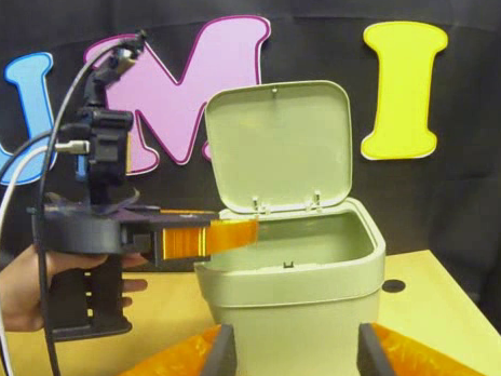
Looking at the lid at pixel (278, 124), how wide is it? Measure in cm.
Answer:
19.0 cm
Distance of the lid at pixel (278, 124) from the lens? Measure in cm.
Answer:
45.2 cm
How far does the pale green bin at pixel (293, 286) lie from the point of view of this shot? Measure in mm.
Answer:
310 mm
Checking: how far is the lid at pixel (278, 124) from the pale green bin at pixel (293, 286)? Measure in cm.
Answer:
24.4 cm
